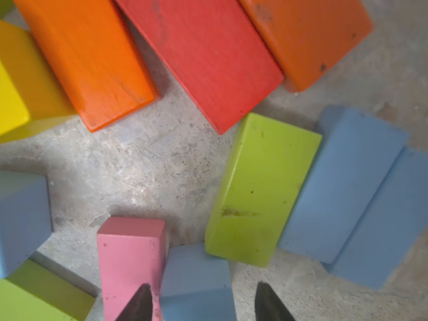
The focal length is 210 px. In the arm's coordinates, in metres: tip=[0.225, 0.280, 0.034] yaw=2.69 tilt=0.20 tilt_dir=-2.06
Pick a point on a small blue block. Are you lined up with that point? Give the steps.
Small blue block: at (198, 312)
Going straight down, the gripper lands at: (206, 290)
Error right in the picture ≈ -0.004 m
Error up in the picture ≈ -0.002 m
Picture right, in the arm's axes = (cos(yaw), sin(yaw)) = (cos(2.69), sin(2.69)) = (-0.900, 0.436)
Picture up, in the arm's axes = (-sin(yaw), cos(yaw)) = (-0.436, -0.900)
Move = error right × picture right + error up × picture up = -0.004 × (-0.900, 0.436) + (-0.002) × (-0.436, -0.900) = (0.004, 0.000) m
Goal = tip + move = (0.225, 0.280) + (0.004, 0.000) = (0.229, 0.280) m
Distance to move = √(0.004² + 0.000²) = 0.004 m
Lined up (within 0.02 m)? 0.004 < 0.02, so yes
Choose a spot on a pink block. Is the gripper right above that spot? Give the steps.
Pink block: at (128, 259)
Going straight down, the gripper lands at: (206, 290)
Error right in the picture ≈ -0.035 m
Error up in the picture ≈ 0.011 m
Picture right, in the arm's axes = (cos(yaw), sin(yaw)) = (cos(2.69), sin(2.69)) = (-0.900, 0.436)
Picture up, in the arm's axes = (-sin(yaw), cos(yaw)) = (-0.436, -0.900)
Move = error right × picture right + error up × picture up = -0.035 × (-0.900, 0.436) + 0.011 × (-0.436, -0.900) = (0.027, -0.025) m
Goal = tip + move = (0.225, 0.280) + (0.027, -0.025) = (0.252, 0.255) m
Distance to move = √(0.027² + (-0.025)²) = 0.037 m
Lined up (within 0.02 m)? 0.037 ≥ 0.02, so no
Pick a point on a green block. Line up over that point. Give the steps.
Green block: at (261, 186)
Going straight down, the gripper lands at: (206, 290)
Error right in the picture ≈ 0.022 m
Error up in the picture ≈ 0.044 m
Picture right, in the arm's axes = (cos(yaw), sin(yaw)) = (cos(2.69), sin(2.69)) = (-0.900, 0.436)
Picture up, in the arm's axes = (-sin(yaw), cos(yaw)) = (-0.436, -0.900)
Move = error right × picture right + error up × picture up = 0.022 × (-0.900, 0.436) + 0.044 × (-0.436, -0.900) = (-0.039, -0.030) m
Goal = tip + move = (0.225, 0.280) + (-0.039, -0.030) = (0.186, 0.250) m
Distance to move = √((-0.039)² + (-0.030)²) = 0.049 m
Lined up to begin with (within 0.02 m)? 0.049 ≥ 0.02, so no
